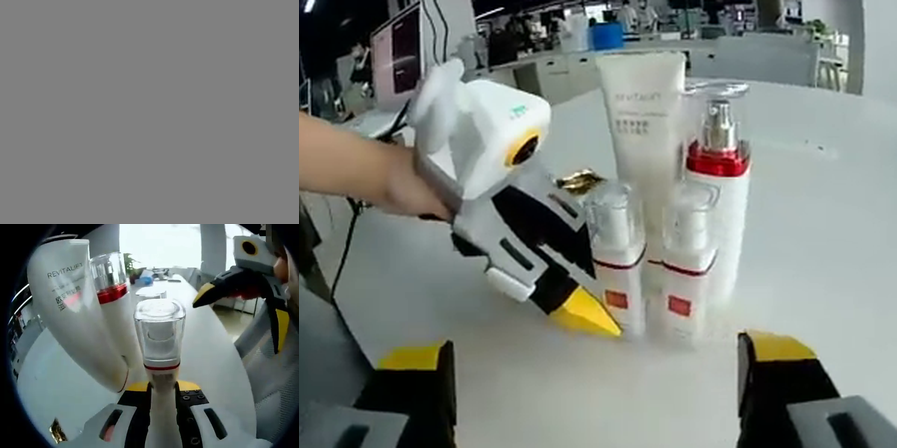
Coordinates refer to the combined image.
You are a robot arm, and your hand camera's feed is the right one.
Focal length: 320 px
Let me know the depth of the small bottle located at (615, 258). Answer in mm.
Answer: 177
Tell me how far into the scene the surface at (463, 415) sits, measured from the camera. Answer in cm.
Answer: 18.4
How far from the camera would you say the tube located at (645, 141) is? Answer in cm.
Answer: 19.8
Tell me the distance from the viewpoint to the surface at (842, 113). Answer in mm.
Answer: 569
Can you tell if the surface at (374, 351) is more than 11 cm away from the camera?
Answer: yes
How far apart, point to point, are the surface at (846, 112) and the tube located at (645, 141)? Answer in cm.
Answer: 73.5
